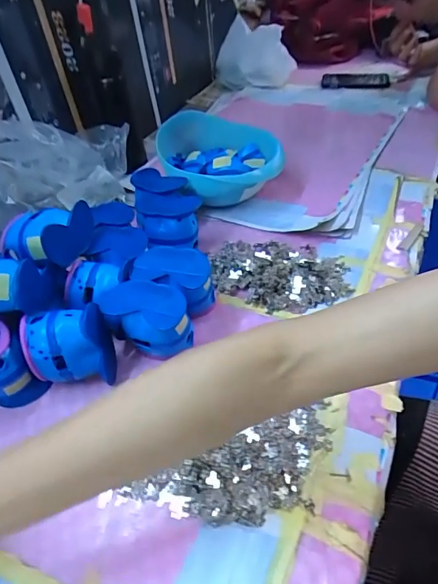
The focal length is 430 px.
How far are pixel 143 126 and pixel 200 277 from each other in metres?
0.596

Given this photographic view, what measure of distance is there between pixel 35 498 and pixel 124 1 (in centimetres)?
85.9

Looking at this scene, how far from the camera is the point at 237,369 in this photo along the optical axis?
28.7 cm

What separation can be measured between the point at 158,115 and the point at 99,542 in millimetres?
899

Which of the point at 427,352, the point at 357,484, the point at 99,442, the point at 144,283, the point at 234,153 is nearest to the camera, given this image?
the point at 427,352

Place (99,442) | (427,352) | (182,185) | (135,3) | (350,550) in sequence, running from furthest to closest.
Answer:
(135,3)
(182,185)
(350,550)
(99,442)
(427,352)

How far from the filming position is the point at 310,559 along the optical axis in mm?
341

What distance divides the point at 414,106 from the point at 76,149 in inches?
31.03

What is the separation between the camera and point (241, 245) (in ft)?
2.116

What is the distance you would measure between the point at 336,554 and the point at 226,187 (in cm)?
48.9

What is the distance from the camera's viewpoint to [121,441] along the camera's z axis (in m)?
0.290

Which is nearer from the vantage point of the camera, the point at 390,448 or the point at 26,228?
the point at 390,448

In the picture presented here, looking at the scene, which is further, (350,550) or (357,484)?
(357,484)

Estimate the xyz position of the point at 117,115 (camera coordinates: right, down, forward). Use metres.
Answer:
(-0.192, -0.335, 0.807)

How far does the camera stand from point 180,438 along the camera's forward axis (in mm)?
294

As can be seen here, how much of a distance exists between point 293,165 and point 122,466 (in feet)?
3.171

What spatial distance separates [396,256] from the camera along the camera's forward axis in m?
0.595

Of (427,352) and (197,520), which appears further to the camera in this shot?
(197,520)

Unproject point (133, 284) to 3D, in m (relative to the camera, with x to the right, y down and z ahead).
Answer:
(-0.098, -0.009, 0.487)

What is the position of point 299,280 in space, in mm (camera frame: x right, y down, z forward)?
(104, -15, 552)

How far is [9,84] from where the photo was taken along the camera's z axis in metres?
0.633

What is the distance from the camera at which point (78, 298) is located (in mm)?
507

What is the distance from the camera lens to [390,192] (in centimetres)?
74.0
